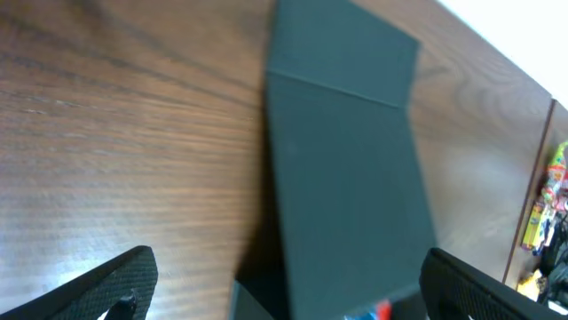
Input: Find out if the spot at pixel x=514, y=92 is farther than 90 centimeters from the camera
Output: No.
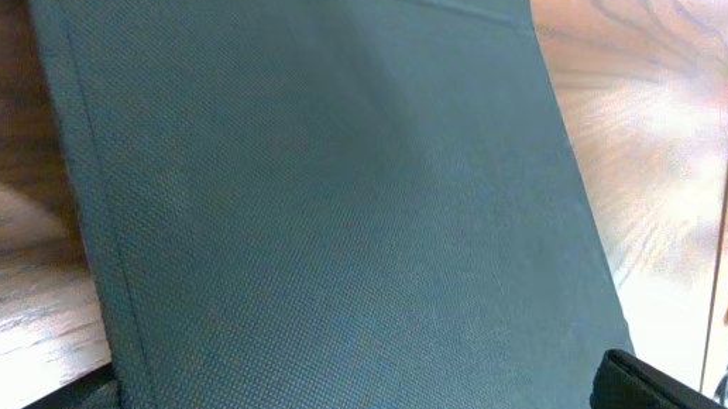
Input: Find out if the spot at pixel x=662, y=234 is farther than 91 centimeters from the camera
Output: No.
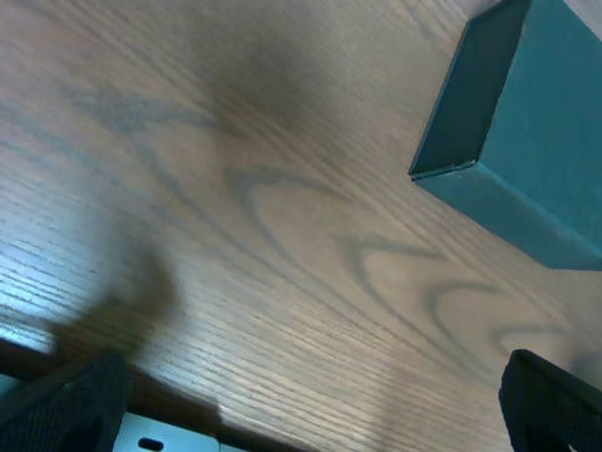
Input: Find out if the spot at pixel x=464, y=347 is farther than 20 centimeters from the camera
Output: Yes.
